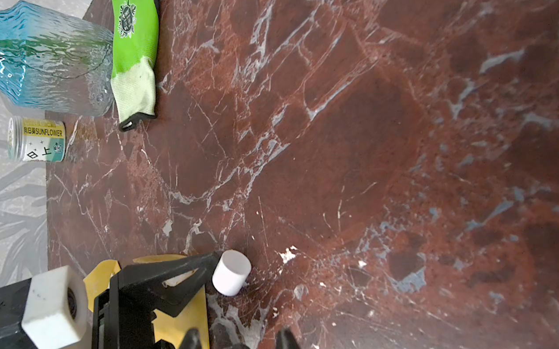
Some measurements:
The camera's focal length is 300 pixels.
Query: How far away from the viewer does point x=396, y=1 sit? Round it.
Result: Roughly 7 inches
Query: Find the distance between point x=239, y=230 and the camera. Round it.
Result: Roughly 10 inches
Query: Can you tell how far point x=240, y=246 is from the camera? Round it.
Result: Roughly 9 inches
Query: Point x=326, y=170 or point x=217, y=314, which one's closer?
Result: Point x=326, y=170
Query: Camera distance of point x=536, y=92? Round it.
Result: Roughly 5 inches
